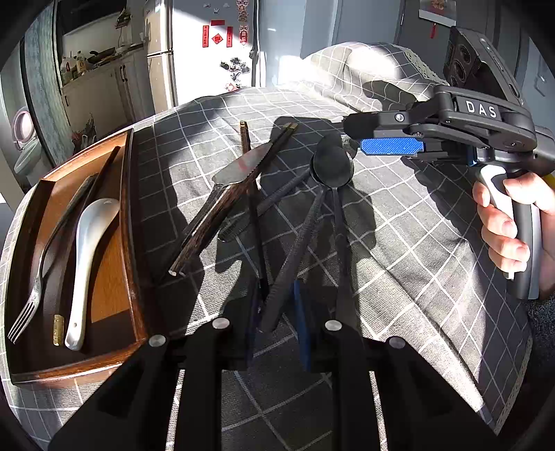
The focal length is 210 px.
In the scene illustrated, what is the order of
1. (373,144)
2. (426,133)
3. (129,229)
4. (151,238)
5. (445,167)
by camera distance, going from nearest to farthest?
(426,133) < (129,229) < (151,238) < (373,144) < (445,167)

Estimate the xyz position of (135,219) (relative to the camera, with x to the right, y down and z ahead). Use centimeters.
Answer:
(-11.2, -0.8, 14.5)

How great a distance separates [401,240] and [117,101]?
217.0 cm

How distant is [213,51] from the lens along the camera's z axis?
23.02 inches

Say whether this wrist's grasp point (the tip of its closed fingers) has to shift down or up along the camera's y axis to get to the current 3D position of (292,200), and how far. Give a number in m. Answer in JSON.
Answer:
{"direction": "up", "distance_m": 0.060}

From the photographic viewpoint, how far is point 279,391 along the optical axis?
0.091 m

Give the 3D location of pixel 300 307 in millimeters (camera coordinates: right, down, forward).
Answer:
(11, 36, 94)

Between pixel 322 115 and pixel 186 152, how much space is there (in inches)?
8.85

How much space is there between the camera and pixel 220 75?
2.263 ft

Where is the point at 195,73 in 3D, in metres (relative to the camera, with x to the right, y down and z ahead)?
(-0.308, -0.603, 0.616)

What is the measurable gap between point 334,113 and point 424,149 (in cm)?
22.2

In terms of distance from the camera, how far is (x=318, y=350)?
0.222 feet

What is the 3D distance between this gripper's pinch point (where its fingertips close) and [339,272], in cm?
4.6

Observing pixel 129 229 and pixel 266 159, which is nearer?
pixel 129 229

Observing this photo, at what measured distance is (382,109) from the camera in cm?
28.7

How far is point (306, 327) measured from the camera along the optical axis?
7.9 centimetres

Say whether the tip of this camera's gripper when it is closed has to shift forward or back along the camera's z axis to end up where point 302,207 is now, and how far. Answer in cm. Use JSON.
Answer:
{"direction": "forward", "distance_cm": 4.4}

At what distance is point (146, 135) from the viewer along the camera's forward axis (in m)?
0.244

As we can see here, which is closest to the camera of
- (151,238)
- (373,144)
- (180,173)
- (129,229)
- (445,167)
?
(129,229)

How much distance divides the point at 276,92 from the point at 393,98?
226 millimetres

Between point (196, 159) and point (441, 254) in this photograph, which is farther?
point (196, 159)

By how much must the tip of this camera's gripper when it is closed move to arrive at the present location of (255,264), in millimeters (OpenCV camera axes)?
(-13, -12, 10)

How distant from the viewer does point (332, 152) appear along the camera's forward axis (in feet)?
0.603

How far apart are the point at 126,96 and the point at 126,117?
0.239 metres

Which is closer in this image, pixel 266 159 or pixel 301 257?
pixel 301 257

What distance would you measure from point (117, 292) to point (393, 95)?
1.406 ft

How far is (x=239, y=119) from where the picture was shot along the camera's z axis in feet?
0.916
